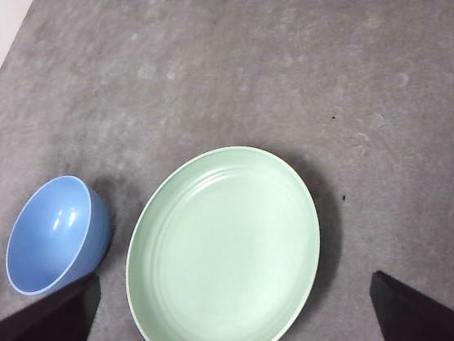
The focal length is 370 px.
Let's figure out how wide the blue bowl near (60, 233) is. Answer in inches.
about 5.1 in
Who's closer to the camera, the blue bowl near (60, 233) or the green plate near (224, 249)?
the green plate
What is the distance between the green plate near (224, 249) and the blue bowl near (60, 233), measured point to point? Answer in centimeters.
about 23.6 cm
